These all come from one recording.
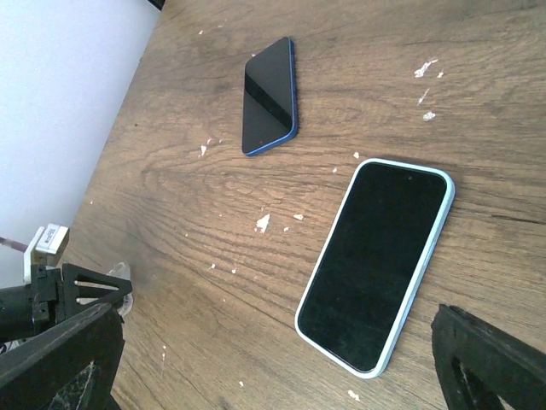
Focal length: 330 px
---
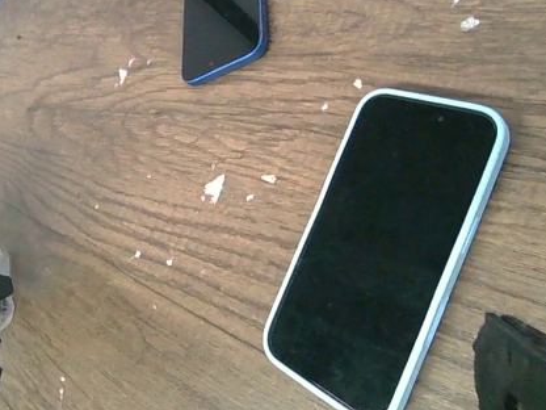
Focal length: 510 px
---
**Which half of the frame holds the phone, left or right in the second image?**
right

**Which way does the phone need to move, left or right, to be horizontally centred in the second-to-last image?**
left

